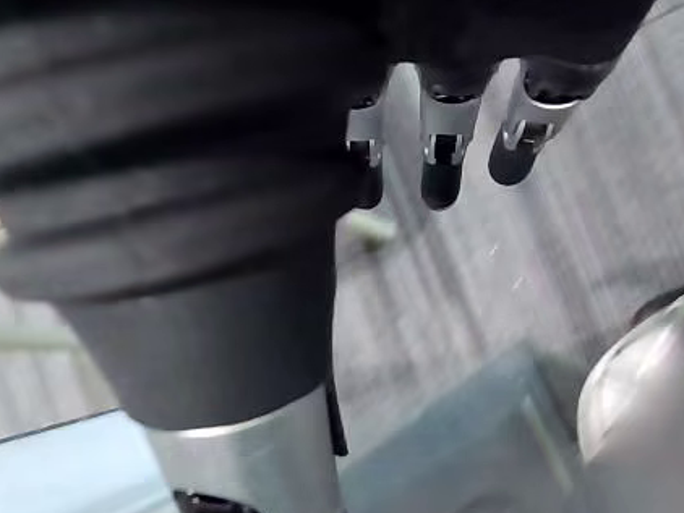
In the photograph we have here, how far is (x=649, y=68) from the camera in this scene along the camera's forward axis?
0.542 meters

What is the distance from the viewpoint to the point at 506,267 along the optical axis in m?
0.584

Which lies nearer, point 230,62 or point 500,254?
point 230,62

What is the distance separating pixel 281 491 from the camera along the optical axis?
6.6 centimetres

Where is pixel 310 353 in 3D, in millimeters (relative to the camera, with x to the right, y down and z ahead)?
(-4, 13, 64)

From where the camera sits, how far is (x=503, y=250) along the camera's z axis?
1.932 feet

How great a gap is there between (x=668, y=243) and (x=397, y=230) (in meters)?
0.305

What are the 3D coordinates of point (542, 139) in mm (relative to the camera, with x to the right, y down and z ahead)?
(64, -37, 162)

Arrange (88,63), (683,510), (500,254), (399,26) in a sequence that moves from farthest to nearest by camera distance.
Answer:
(500,254), (683,510), (399,26), (88,63)

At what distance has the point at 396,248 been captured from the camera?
0.644 m

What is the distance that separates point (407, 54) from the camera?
0.239ft

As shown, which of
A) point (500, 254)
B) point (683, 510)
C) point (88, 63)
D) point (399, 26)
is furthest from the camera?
point (500, 254)

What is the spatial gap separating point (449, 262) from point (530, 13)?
1.818ft

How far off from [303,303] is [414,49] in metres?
0.039

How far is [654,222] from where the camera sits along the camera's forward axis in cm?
52.6

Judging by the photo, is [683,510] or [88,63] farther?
[683,510]

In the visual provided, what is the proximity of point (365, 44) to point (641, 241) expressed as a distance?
22.51 inches

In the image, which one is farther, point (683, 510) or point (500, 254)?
point (500, 254)

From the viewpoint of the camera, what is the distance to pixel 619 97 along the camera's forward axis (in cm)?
55.2

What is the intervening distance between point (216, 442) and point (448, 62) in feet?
0.206

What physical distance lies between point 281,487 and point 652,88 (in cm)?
62.2

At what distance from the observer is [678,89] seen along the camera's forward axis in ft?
1.740

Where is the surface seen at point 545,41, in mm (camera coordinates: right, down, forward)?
(30, -32, 77)
